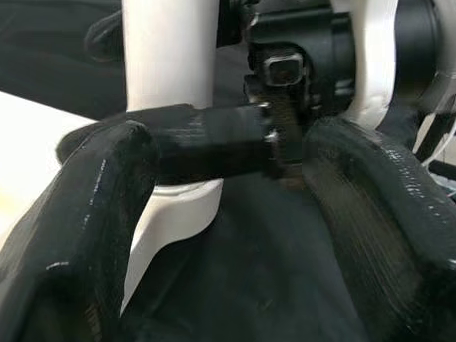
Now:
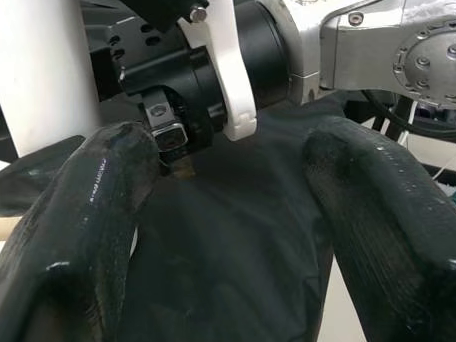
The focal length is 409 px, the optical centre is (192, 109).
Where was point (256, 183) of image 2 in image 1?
hidden
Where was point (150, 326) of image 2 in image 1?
[228, 315]
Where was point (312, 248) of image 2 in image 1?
hidden
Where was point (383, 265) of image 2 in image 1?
on the gripper
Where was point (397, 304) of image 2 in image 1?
on the gripper
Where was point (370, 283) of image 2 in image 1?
on the gripper
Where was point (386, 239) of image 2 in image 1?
on the gripper
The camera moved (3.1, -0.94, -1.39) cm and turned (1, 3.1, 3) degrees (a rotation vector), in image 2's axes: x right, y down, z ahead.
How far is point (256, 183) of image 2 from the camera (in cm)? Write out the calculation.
Match in image 1: hidden, so can't triangulate
Depth ≈ 26.5 cm
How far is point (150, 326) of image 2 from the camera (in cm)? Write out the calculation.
Match in image 1: (228, 315)
Lens distortion: small
With the camera's turn undone = (228, 315) rotated by (-1, -3.1, -3) degrees = (217, 322)
Parallax in x = 217 − 150 = 67 px
Pixels from centre = 217 − 192 = 25 px
Depth = (focal length × move right − pixels from centre × move ahead) / parallax = (409 × 3.1 − 25 × (-1.39)) / 67 = (1267.9 − (-34.75)) / 67 = 1302.65 / 67 = 19.4 cm
